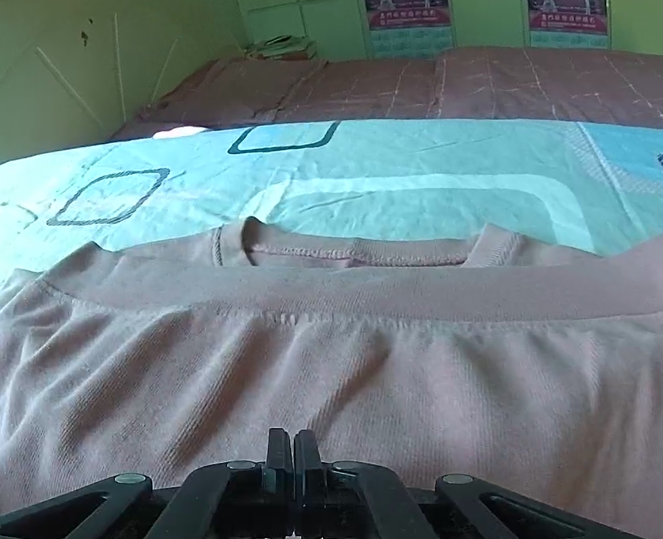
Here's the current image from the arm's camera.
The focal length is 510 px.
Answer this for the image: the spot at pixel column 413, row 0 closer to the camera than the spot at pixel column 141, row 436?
No
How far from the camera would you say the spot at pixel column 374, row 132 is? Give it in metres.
0.482 meters
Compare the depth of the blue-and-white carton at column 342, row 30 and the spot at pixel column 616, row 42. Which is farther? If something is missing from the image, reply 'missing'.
missing
